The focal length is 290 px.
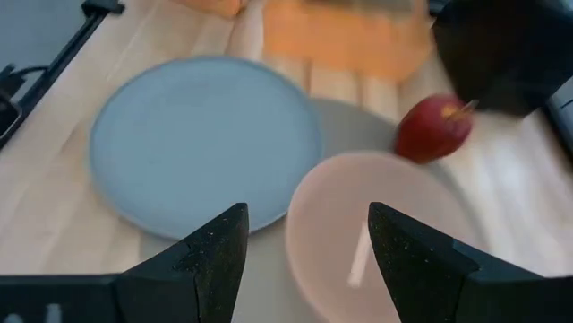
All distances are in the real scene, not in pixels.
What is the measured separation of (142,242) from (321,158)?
20.9 centimetres

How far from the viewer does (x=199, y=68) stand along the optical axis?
1.337 ft

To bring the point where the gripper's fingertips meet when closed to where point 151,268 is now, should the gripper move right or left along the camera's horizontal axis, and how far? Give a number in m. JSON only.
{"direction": "left", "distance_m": 0.038}

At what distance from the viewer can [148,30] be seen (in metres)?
0.449

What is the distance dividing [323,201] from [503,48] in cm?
33.5

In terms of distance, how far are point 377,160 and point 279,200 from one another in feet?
0.359

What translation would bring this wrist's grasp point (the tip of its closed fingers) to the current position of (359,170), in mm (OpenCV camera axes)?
(67, -12, 190)

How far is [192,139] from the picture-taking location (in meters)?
0.344

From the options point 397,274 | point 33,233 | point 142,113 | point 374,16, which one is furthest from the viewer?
point 374,16

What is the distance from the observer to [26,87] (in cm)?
34.6

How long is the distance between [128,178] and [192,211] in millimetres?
78

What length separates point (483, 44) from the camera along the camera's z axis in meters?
0.422

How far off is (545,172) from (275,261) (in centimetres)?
40.9

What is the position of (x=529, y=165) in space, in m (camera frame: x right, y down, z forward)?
(0.351, 0.003, 0.411)

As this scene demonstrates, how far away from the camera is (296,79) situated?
43.7 centimetres

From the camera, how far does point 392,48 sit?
41.5 centimetres

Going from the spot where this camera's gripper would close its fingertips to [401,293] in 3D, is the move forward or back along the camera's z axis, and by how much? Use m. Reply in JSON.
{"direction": "back", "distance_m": 0.026}

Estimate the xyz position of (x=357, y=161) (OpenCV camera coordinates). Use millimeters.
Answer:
(74, -2, 294)

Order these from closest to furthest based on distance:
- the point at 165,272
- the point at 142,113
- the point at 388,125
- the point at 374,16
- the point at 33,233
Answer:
the point at 165,272
the point at 33,233
the point at 142,113
the point at 388,125
the point at 374,16

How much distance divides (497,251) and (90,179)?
0.453m

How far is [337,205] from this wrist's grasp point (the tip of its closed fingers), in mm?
209

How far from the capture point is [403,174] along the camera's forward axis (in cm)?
29.8

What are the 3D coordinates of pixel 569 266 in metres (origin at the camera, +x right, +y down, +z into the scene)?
(0.330, 0.119, 0.334)

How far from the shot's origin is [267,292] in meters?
0.266

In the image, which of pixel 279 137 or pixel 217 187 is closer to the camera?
pixel 217 187

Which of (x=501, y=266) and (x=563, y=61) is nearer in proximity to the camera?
(x=501, y=266)

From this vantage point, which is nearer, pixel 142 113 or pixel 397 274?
pixel 397 274
